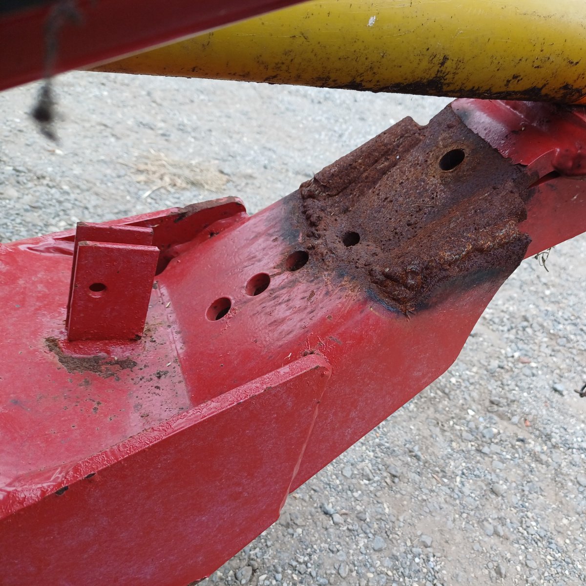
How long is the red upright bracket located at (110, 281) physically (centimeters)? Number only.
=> 10.0
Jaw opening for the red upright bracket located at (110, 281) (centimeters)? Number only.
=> 7.1
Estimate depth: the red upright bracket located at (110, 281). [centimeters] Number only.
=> 79.8
